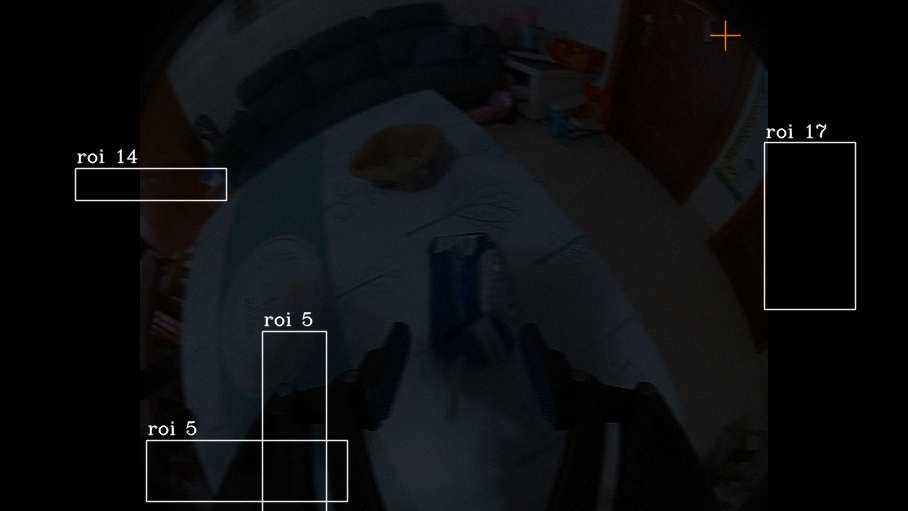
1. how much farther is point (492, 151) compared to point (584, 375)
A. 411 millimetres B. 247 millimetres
B. 247 millimetres
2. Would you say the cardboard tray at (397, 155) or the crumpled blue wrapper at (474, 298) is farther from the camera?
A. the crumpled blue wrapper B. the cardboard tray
B. the cardboard tray
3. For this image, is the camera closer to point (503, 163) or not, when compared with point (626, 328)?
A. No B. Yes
A. No
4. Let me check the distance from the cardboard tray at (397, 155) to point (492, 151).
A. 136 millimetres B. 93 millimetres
A. 136 millimetres
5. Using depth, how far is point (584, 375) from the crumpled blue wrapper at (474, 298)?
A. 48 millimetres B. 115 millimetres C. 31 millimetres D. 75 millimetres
B. 115 millimetres
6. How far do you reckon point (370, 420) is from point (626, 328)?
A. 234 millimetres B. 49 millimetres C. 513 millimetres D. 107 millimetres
A. 234 millimetres
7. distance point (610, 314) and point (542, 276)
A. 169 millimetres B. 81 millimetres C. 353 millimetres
B. 81 millimetres
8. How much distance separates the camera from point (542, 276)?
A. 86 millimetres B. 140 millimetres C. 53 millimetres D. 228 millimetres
D. 228 millimetres
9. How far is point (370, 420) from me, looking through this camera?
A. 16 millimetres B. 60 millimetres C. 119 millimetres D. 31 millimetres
B. 60 millimetres
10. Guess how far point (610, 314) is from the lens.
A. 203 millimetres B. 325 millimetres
A. 203 millimetres
